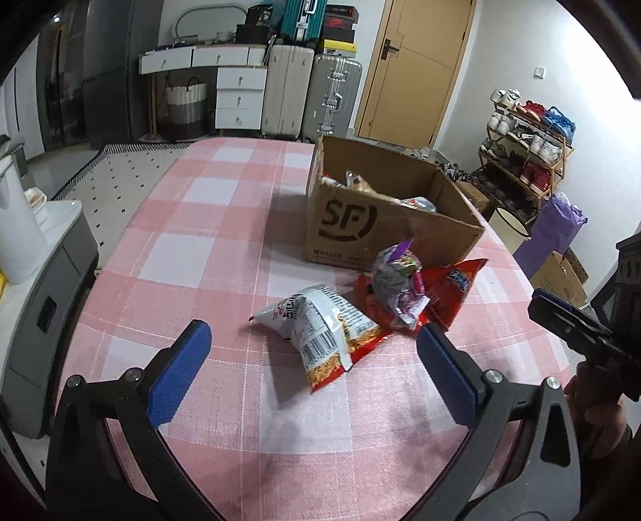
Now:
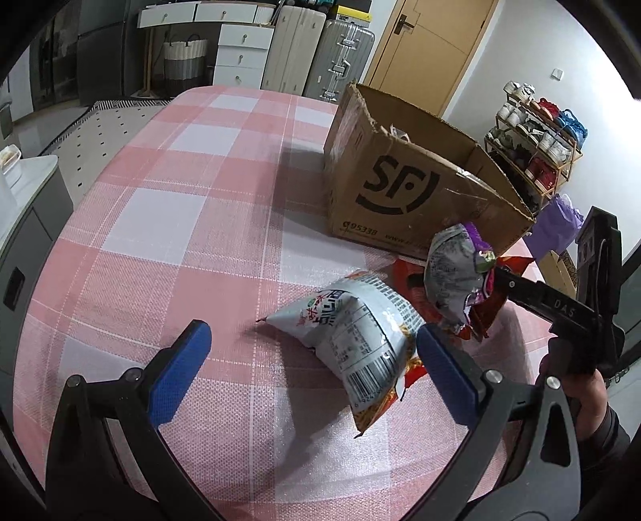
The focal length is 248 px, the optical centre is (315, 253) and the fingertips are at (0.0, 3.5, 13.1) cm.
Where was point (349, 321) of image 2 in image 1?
[301, 311]
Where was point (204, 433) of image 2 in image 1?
[211, 396]
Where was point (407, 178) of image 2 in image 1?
[352, 213]
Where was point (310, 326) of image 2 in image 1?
[281, 319]
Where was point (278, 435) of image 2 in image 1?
[263, 399]
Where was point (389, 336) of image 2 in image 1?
[328, 322]
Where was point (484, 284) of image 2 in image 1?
[412, 285]
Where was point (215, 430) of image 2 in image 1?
[219, 393]
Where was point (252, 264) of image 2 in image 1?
[248, 284]
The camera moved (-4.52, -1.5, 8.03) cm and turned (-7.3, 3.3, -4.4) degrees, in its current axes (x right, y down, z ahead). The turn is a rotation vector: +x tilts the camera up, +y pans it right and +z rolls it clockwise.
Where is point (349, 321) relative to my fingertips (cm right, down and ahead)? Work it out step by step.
In image 1: (301, 311)
Lens distortion: small
Corrected for the turn = (301, 311) rotated by (7.3, -3.3, 4.4) degrees = (284, 277)
Shift in x = 284 − 349 = -65 px
Pixels from centre = 284 − 315 = -31 px
Depth = (focal length × move right − pixels from centre × move ahead) ÷ shift = (248 × (-4.52) − (-31) × 8.03) ÷ (-65) = (-1120.96 − (-248.93)) ÷ (-65) = -872.03 ÷ (-65) = 13.4 cm
Right of the camera = (x − centre x) × depth ÷ focal length = (349 − 315) × 13.4 ÷ 248 = 1.8 cm
Down from the camera = (y − centre y) × depth ÷ focal length = (321 − 253) × 13.4 ÷ 248 = 3.7 cm
From the fingertips = (right, down, depth) − fingertips = (1.8, 3.7, 13.4) − (0.0, 3.5, 13.1) = (1.8, 0.2, 0.3) cm
Would closing now pinch that exact spot? yes
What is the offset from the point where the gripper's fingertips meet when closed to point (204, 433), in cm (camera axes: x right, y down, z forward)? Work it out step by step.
In image 1: (211, 396)
Lens distortion: too large to triangulate
Depth ≈ 11.2 cm
Right of the camera ≈ -6.9 cm
Down from the camera ≈ 11.2 cm
From the fingertips = (right, down, depth) − fingertips = (-6.9, 11.2, 11.2) − (0.0, 3.5, 13.1) = (-6.9, 7.7, -1.9) cm
Would closing now pinch that exact spot? no
